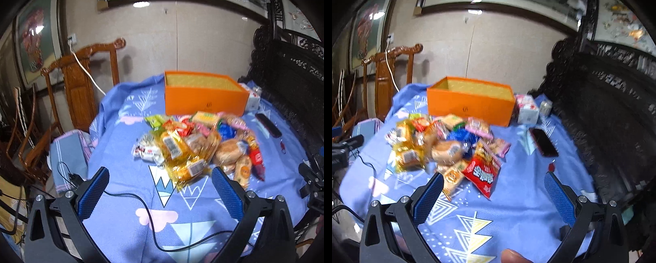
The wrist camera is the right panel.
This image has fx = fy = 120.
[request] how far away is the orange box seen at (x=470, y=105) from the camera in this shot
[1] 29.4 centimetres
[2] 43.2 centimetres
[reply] [2] 43.2 centimetres
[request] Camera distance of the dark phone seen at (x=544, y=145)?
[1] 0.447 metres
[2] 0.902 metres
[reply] [1] 0.447 metres
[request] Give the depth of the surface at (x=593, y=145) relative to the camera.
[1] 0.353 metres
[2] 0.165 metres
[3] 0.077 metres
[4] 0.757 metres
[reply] [1] 0.353 metres
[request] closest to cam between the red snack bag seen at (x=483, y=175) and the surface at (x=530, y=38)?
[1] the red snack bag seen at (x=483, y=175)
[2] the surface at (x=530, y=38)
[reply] [1] the red snack bag seen at (x=483, y=175)
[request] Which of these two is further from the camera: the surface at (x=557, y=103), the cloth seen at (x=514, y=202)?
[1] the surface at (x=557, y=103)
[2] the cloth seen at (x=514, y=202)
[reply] [1] the surface at (x=557, y=103)
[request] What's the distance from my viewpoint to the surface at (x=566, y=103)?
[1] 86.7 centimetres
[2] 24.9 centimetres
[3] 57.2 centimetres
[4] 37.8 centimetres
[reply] [3] 57.2 centimetres
